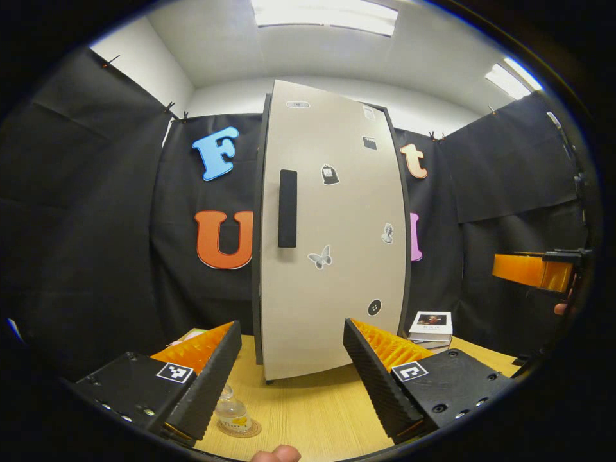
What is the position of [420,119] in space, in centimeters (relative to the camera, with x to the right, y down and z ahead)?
(86.5, -94.9, 116.5)

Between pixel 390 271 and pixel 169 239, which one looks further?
pixel 169 239

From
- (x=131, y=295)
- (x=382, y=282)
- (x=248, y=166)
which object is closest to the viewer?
(x=382, y=282)

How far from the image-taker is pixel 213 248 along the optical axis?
0.832 m

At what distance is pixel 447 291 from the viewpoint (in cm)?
97.3

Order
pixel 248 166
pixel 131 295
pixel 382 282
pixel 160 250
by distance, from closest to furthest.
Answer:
pixel 382 282
pixel 131 295
pixel 160 250
pixel 248 166

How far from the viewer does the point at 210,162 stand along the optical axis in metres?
0.905

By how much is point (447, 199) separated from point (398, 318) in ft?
3.196

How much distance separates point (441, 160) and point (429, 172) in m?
0.162

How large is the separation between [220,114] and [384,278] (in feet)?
4.155

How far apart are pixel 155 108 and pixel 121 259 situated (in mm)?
899

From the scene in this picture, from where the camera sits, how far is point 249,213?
2.885 feet

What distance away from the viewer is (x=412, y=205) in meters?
1.079

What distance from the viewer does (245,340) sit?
0.718 meters

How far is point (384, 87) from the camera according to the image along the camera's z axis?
4.088ft

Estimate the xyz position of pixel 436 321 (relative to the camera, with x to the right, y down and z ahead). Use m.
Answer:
(0.503, 0.395, 0.611)

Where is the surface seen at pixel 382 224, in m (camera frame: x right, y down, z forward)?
(0.171, -0.016, 0.451)

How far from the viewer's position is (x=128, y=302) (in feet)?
1.861

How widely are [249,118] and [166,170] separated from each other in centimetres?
57.7

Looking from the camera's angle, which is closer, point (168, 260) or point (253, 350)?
point (253, 350)

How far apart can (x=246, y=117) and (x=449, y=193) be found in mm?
1333

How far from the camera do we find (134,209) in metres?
0.665

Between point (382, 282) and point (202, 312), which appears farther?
point (202, 312)
